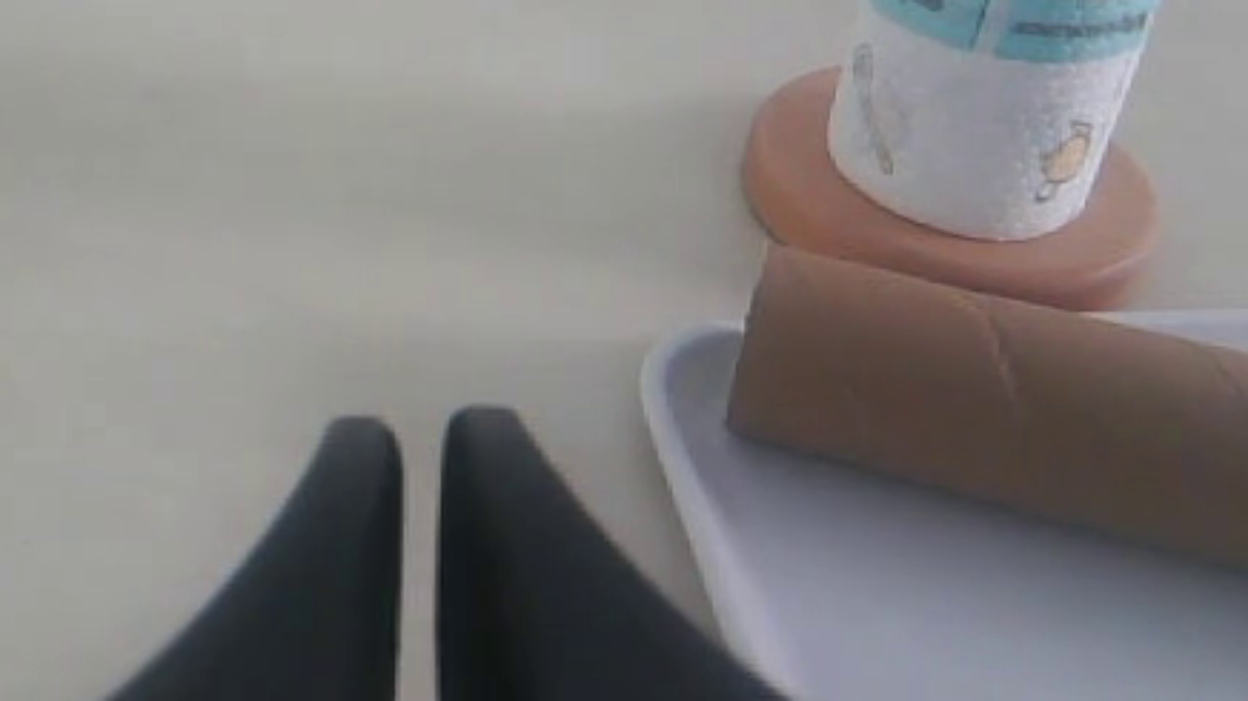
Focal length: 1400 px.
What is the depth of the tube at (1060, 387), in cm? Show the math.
True size ≈ 4.9 cm
Edge pixels: (1030, 511), (1078, 316)
Size in pixels = √((1078 - 1030)² + (511 - 316)²) = 201 px
Depth = focal length × true size / size in pixels = 1400 × 4.9 / 201 = 34.1 cm
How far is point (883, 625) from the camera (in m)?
0.33
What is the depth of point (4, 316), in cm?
40.4
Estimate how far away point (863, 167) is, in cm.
44.2
